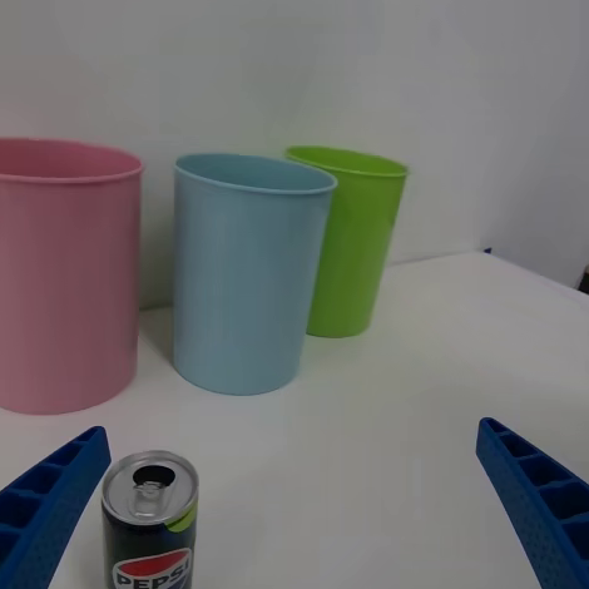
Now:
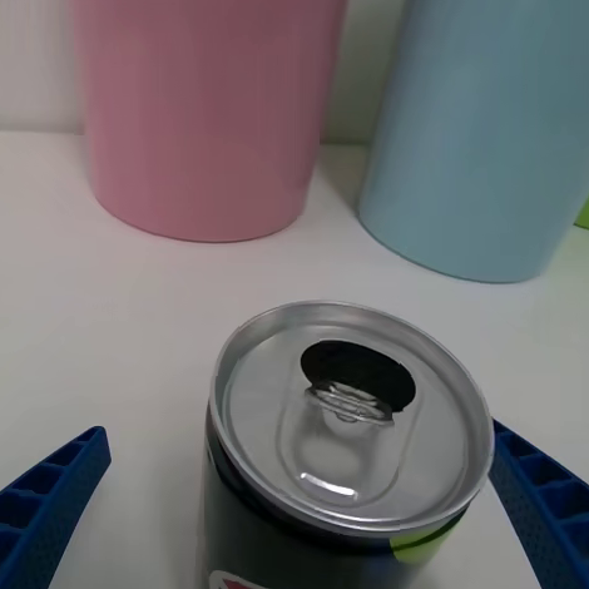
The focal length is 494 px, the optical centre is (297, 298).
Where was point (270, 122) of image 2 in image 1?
[102, 332]
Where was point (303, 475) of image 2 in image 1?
[137, 513]
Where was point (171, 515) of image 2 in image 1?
[85, 577]
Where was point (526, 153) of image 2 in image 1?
[255, 323]
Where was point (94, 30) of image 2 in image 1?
out of view
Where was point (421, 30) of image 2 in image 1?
[184, 265]
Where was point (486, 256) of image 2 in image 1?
[252, 378]
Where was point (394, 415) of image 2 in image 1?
[167, 486]
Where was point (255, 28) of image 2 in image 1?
[85, 290]
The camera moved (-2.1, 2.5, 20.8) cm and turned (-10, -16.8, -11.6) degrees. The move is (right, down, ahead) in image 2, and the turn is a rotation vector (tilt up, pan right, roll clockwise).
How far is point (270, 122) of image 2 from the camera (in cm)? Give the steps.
In image 1: (102, 332)
Lens distortion: small
With the camera's turn undone = (102, 332) rotated by (10, 16.8, 11.6) degrees = (260, 223)
Shift in y = 223 - 122 = 101 px
Pixels from centre = 223 - 298 = -75 px
Depth = (focal length * move down - pixels from centre * move ahead) / shift = (494 * 2.5 - (-75) * 20.8) / 101 = (1235 - (-1560)) / 101 = 2795 / 101 = 27.7 cm
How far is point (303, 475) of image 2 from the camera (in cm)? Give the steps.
In image 1: (137, 513)
Lens distortion: small
With the camera's turn undone = (137, 513) rotated by (10, 16.8, 11.6) degrees = (264, 390)
Shift in y = 390 - 475 = -85 px
Pixels from centre = 390 - 298 = 92 px
Depth = (focal length * move down - pixels from centre * move ahead) / shift = (494 * 2.5 - 92 * 20.8) / (-85) = (1235 - 1913.6) / (-85) = -678.6 / (-85) = 8.0 cm
